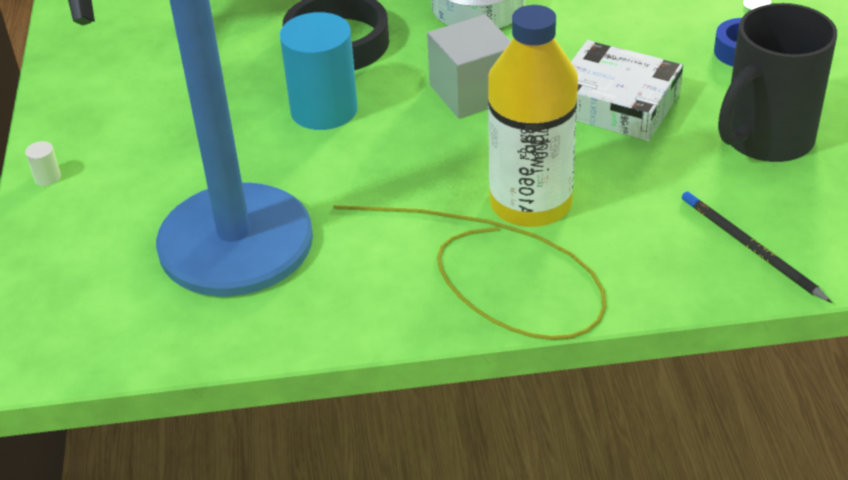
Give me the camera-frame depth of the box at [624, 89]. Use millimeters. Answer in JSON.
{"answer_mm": 1039}
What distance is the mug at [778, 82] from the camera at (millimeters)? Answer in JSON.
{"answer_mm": 961}
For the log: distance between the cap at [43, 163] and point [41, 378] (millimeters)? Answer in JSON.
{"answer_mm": 206}
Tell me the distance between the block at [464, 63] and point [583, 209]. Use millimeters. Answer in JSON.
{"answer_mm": 155}
